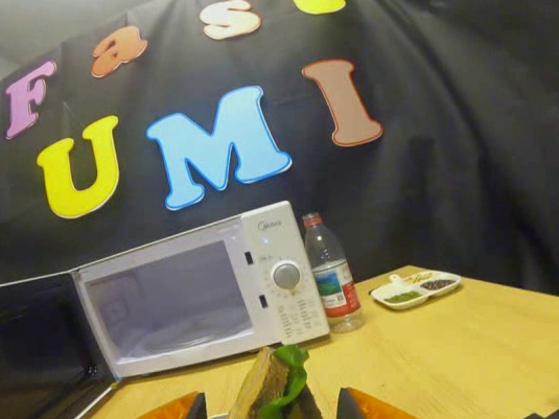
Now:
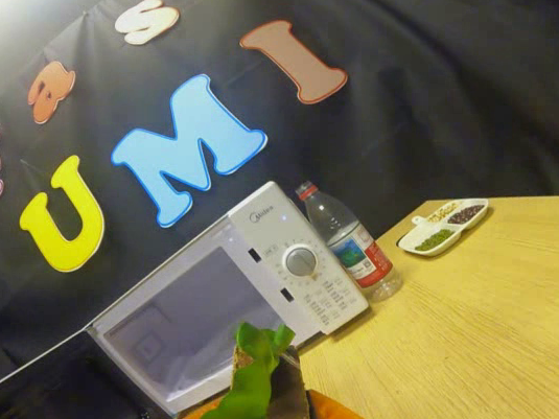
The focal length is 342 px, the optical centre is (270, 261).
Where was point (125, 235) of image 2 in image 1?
[131, 204]
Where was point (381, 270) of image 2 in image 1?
[350, 307]
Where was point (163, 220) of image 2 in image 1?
[171, 203]
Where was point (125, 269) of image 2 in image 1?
[120, 233]
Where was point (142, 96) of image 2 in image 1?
[197, 86]
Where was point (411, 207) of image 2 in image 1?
[392, 266]
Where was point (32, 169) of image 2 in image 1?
[70, 115]
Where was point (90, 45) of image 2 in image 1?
[171, 23]
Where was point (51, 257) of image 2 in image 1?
[54, 199]
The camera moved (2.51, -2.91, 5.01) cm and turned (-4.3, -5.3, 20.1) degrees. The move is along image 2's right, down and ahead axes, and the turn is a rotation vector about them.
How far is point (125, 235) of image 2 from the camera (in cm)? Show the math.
Same point in image 1: (131, 204)
Lens distortion: too large to triangulate
Depth ≈ 83.0 cm
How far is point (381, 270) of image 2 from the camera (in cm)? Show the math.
Same point in image 1: (350, 307)
Lens distortion: too large to triangulate
Depth ≈ 46.2 cm
